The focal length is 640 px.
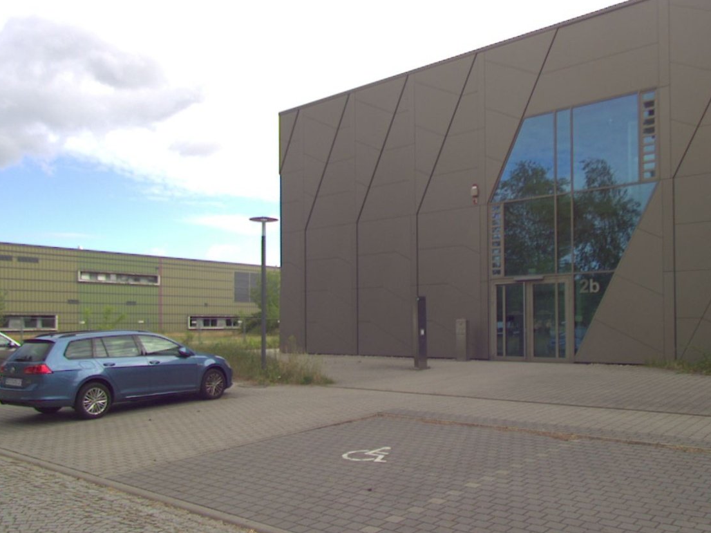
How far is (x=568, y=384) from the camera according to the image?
44.4 feet

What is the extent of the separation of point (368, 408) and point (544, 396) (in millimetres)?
3415

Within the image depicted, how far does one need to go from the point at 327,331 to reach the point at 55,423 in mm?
14971

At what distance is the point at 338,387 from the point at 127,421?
17.1 ft

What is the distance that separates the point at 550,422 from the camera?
9.20 m

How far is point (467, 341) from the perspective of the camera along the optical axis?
20.1 meters

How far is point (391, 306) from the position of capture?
75.3 ft

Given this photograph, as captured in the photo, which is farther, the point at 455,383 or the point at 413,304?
the point at 413,304

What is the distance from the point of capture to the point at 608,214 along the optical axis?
41.9 meters

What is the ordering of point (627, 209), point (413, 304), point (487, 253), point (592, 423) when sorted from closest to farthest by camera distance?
point (592, 423) < point (487, 253) < point (413, 304) < point (627, 209)

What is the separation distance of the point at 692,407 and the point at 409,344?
41.6 ft

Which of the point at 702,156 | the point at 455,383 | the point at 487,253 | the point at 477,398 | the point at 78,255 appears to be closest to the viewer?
the point at 477,398

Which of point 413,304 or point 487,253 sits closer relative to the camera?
point 487,253

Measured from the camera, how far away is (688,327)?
16.7m

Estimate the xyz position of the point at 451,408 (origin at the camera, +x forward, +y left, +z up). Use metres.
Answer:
(10.79, -1.64, -2.34)

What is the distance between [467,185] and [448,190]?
2.42 ft

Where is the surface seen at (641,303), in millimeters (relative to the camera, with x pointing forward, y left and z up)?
(17441, -7758, -994)

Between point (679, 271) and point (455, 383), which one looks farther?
point (679, 271)

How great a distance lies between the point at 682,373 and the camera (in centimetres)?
1454

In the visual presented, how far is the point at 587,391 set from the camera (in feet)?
41.0

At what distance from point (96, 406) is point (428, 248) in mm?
13489

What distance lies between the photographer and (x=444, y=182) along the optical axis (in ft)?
71.7

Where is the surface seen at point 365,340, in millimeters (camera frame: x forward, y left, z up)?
(23620, -368, -2669)
